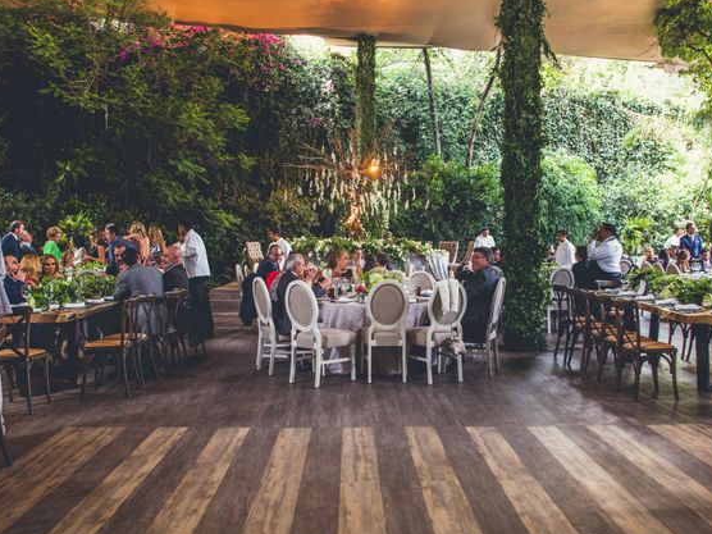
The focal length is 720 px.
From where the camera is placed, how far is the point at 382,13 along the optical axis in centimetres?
1166

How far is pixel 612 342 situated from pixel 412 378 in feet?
6.40

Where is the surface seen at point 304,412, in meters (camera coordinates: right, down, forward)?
(-0.42, 1.19, 5.86)

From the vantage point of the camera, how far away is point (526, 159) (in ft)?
28.4

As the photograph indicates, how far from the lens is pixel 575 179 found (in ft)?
60.2

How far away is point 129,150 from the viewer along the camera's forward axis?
13.2 metres

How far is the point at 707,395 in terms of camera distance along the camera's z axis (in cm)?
639

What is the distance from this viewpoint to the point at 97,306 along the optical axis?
705 centimetres

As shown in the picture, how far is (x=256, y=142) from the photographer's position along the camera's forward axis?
55.9 ft

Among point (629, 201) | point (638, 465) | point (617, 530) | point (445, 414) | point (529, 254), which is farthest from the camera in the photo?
point (629, 201)

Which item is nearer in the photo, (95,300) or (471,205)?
(95,300)

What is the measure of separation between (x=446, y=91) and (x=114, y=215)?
1012 cm

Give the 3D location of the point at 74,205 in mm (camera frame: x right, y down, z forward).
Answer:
(-5036, -1099, 12991)

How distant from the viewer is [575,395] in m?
6.43

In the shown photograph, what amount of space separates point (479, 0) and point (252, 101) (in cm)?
741

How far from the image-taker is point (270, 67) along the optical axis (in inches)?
664

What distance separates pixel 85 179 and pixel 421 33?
21.8ft

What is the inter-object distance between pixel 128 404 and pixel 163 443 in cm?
142

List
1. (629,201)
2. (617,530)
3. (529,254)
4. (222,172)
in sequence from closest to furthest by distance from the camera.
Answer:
(617,530) < (529,254) < (222,172) < (629,201)

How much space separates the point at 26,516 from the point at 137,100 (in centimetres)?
1017

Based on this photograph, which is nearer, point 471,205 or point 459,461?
point 459,461

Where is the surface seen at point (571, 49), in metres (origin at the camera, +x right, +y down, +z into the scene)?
(3.91, -3.94, 13.13)

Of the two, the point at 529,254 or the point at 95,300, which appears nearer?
the point at 95,300
